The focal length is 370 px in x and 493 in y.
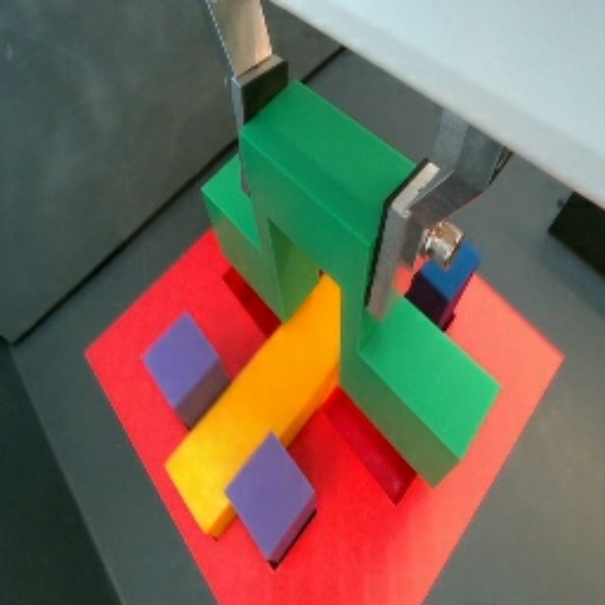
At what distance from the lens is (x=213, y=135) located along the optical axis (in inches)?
14.80

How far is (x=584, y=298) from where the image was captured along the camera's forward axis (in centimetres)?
31.1

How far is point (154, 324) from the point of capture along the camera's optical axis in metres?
0.26

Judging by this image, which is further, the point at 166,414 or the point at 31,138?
the point at 31,138

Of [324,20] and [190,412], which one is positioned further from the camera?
[190,412]

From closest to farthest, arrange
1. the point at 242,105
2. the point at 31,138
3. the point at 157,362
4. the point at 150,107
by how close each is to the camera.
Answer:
the point at 242,105
the point at 157,362
the point at 31,138
the point at 150,107

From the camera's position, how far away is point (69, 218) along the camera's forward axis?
324 millimetres

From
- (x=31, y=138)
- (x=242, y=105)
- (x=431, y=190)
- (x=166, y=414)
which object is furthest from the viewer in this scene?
(x=31, y=138)

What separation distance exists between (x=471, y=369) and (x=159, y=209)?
31.2 cm

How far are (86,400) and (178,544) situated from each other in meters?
0.12

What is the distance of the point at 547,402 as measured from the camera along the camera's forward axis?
0.28 m

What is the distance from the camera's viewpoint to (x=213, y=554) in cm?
20.7

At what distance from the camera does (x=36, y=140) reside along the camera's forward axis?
30.5cm

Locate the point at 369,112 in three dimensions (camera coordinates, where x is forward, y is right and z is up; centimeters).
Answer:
(40.3, 8.1, 15.8)

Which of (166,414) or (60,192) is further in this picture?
(60,192)

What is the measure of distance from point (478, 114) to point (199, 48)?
360mm

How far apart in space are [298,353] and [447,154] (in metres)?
0.14

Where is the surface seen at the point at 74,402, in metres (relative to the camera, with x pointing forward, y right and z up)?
(0.300, -0.181, -0.060)

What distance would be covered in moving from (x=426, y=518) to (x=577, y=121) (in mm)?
193

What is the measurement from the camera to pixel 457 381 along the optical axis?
0.523 ft

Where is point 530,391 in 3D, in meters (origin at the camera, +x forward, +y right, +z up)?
(0.231, 0.148, -0.041)

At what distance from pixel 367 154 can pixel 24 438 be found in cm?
29.0

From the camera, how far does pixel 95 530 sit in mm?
265
